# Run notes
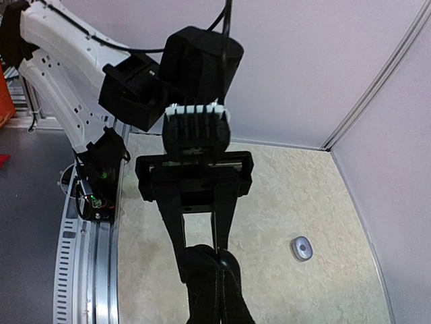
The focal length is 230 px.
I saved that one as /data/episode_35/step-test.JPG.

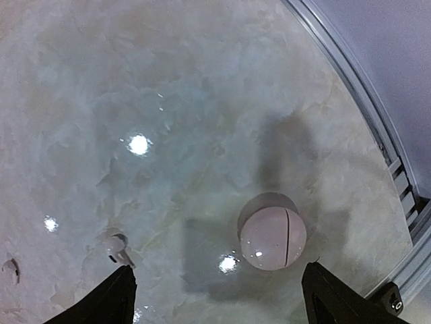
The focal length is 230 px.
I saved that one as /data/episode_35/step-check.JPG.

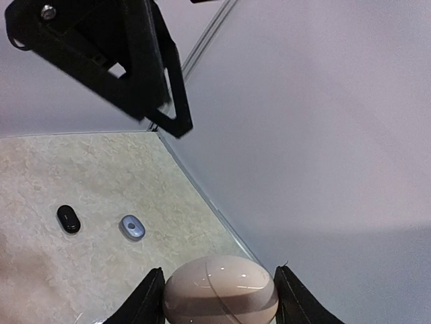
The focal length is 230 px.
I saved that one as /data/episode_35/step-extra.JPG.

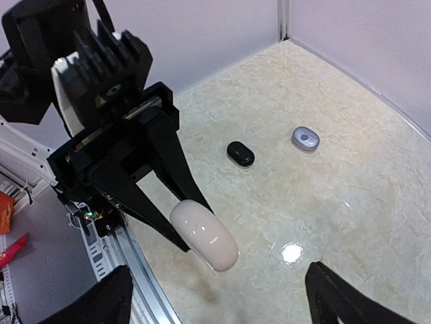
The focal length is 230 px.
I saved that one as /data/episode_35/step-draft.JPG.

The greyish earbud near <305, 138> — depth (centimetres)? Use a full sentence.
The distance between the camera and the greyish earbud near <305, 138> comes out to 46.2 cm.

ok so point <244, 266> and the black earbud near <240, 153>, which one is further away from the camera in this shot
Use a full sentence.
As for point <244, 266> and the black earbud near <240, 153>, the farther away is the black earbud near <240, 153>.

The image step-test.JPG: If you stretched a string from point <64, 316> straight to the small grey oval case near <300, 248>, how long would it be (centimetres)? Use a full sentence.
The distance of point <64, 316> from the small grey oval case near <300, 248> is about 52.1 cm.

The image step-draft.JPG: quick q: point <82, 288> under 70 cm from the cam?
yes

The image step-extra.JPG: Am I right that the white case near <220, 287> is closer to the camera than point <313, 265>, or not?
yes

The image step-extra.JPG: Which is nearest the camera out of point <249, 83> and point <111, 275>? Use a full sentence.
Of point <249, 83> and point <111, 275>, the one in front from the camera's view is point <111, 275>.

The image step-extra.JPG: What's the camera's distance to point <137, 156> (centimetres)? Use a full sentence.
The depth at point <137, 156> is 69.5 cm.

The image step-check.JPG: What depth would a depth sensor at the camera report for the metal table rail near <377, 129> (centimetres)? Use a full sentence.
From the lens, the metal table rail near <377, 129> is about 17.3 cm away.

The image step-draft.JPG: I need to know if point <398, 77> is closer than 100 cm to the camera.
yes

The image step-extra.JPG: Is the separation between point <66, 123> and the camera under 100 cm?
yes

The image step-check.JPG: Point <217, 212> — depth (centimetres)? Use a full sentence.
The range from the camera to point <217, 212> is 16.7 cm.

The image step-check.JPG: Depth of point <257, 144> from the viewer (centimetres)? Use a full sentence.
From the lens, point <257, 144> is about 16.6 cm away.

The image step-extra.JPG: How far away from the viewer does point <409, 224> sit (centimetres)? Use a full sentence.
The estimated depth of point <409, 224> from the camera is 40.6 cm.

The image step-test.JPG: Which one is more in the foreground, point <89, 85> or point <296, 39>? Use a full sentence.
In the depth comparison of point <89, 85> and point <296, 39>, the closer one is point <89, 85>.

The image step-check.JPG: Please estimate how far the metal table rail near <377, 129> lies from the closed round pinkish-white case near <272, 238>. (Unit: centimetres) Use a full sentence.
Measured point to point, the metal table rail near <377, 129> and the closed round pinkish-white case near <272, 238> are 13.7 cm apart.

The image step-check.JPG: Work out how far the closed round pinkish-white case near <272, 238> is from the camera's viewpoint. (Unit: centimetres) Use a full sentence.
From where the picture was taken, the closed round pinkish-white case near <272, 238> is about 15.5 cm away.

